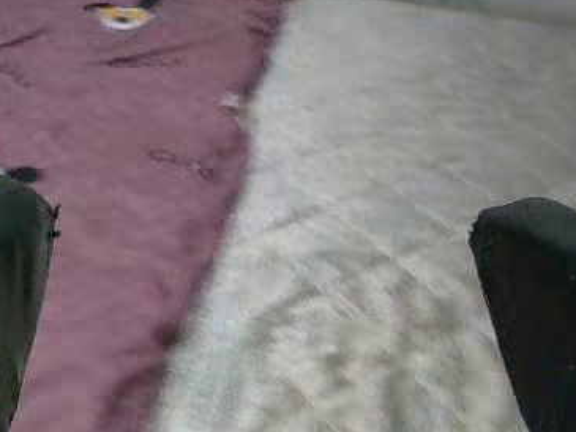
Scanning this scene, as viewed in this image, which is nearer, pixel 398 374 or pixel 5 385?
pixel 5 385

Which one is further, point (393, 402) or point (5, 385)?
point (393, 402)

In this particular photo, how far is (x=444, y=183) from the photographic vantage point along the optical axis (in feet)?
2.64

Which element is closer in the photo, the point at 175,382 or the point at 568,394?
the point at 568,394

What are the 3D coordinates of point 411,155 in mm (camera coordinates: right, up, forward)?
(155, 78, 846)

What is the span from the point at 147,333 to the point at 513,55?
0.89m

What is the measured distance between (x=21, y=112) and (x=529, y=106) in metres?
0.73

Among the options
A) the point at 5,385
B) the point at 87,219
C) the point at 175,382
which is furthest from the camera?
the point at 87,219

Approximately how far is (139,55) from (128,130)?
19.5 cm

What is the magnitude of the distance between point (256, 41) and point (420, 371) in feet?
1.96

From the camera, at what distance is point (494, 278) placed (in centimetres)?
10.2

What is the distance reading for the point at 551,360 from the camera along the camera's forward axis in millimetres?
87

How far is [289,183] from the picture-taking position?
75.8 centimetres

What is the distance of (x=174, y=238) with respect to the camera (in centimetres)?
61.9

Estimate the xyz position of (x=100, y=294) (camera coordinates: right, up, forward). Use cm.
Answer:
(-16.1, -6.7, 54.4)

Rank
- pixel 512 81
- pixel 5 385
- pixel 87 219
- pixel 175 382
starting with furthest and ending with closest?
pixel 512 81, pixel 87 219, pixel 175 382, pixel 5 385

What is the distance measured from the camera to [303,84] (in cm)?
96.2

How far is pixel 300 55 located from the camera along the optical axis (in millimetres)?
1035

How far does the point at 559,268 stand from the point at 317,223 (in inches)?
24.67

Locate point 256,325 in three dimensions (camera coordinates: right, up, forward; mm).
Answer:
(-29, -98, 583)

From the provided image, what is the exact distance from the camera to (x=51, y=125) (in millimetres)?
746

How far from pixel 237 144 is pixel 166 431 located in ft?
1.25

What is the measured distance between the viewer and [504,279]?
0.326 feet
